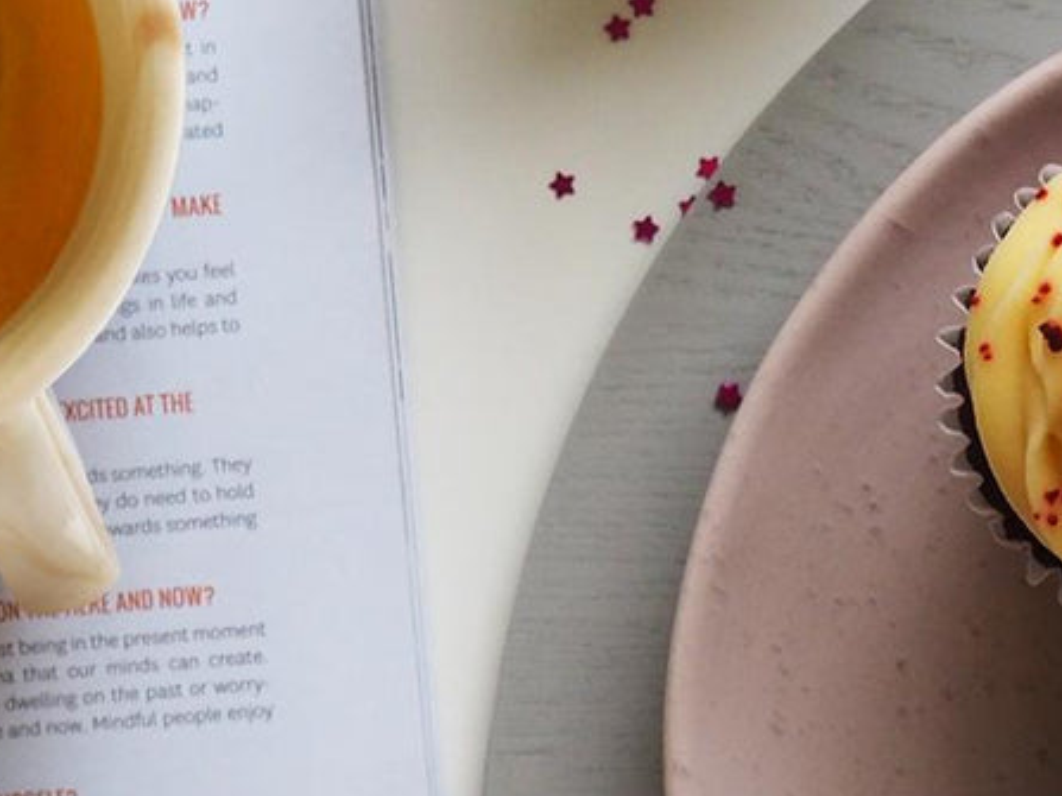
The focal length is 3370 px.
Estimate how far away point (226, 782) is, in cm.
45.4
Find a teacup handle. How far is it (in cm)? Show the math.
Location: (36, 509)
Opposite edges: (1, 424), (77, 607)
Size in the image = sqrt((77 - 1)**2 + (607 - 424)**2) = 198 px
True size ~ 2.5 cm
Depth = focal length * true size / size in the image = 3370 * 2.5 / 198 = 42.6 cm
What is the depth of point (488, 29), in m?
0.459
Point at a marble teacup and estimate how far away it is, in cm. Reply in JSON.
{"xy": [103, 234], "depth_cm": 41.3}
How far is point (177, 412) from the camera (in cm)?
45.5
